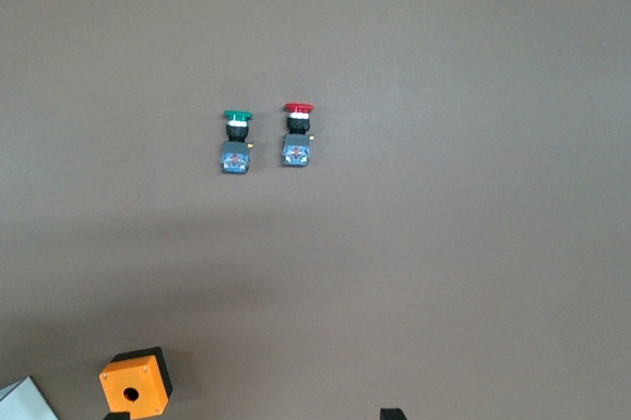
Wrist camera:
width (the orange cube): 0.091 m
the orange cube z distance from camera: 0.587 m
